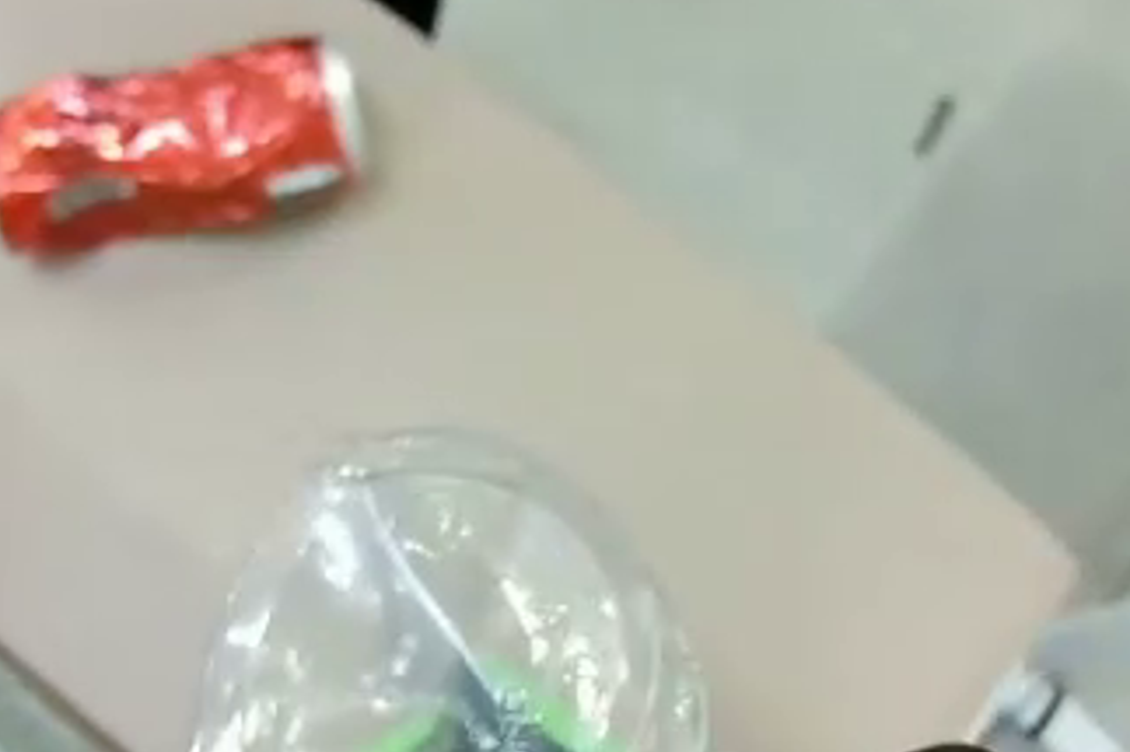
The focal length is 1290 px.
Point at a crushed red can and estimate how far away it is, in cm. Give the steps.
Position in the image: (236, 138)
Edges: (155, 72), (183, 233)
Apparent span = √((183 − 155)² + (233 − 72)²) = 163 px
True span ≈ 5.5 cm
Distance = focal length × true span / apparent span = 1290 × 5.5 / 163 = 43.5 cm
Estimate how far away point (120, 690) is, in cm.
40.3
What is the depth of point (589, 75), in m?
1.45
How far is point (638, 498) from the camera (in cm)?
41.1
